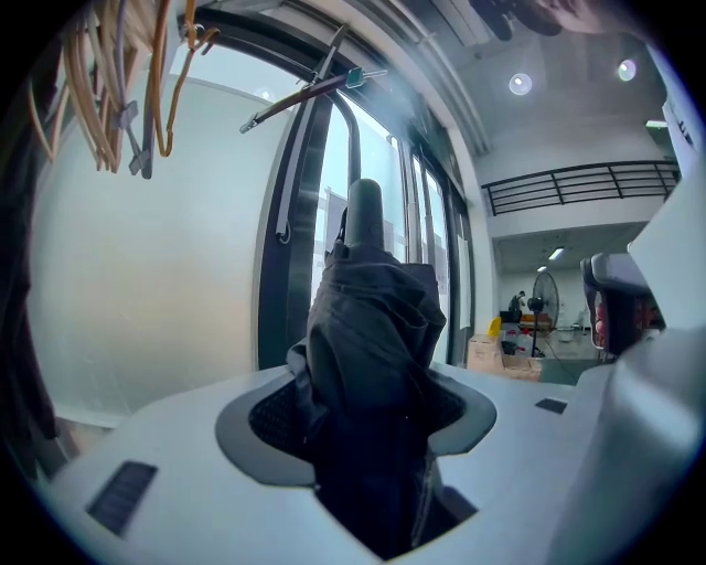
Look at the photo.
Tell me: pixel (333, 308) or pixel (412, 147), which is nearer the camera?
pixel (333, 308)

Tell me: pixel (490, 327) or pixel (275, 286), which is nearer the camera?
pixel (275, 286)

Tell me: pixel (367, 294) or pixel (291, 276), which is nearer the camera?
pixel (367, 294)

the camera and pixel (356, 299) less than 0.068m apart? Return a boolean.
false

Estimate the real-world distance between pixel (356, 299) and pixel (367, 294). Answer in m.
0.007

